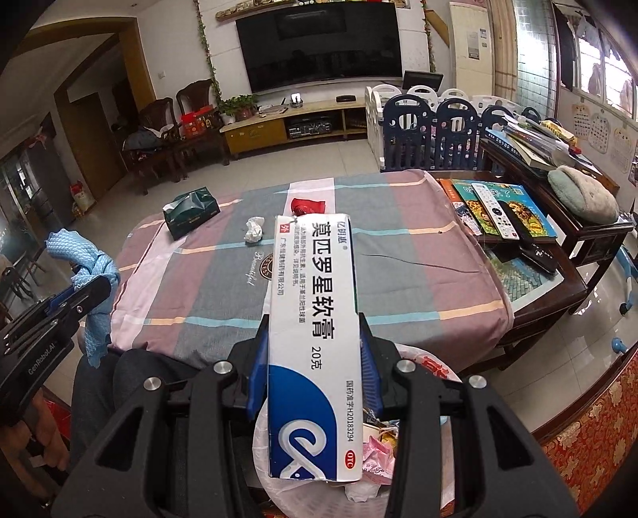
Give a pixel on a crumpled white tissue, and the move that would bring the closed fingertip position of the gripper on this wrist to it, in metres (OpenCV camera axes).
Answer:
(254, 230), offset (-0.136, -0.098, 0.395)

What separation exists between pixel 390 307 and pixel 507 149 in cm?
66.6

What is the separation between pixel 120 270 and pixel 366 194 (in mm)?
741

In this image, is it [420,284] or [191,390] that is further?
[420,284]

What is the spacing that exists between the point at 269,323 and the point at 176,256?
0.551 m

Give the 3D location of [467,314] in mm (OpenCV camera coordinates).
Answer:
(240, 89, 329)

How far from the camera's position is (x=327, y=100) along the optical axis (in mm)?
2277

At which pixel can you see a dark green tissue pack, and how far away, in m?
(191, 213), 0.600 m

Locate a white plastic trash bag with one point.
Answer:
[435,369]

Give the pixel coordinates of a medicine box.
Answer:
[313,319]

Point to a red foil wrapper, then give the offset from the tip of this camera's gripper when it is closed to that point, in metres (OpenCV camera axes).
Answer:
[307, 207], offset (-0.020, -0.150, 0.416)

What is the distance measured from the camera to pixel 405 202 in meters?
0.567

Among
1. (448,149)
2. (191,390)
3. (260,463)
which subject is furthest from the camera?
(448,149)

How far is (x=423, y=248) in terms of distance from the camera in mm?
446

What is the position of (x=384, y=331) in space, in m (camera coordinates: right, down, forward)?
(0.101, 0.108, 0.342)

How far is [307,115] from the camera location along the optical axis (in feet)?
6.940

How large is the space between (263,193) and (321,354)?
0.661m

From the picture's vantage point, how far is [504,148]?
557 millimetres

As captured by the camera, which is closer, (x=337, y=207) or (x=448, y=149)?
(x=337, y=207)

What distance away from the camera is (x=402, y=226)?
0.504 metres

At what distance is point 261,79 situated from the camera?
2.087 metres

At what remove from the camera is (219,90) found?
2.146m
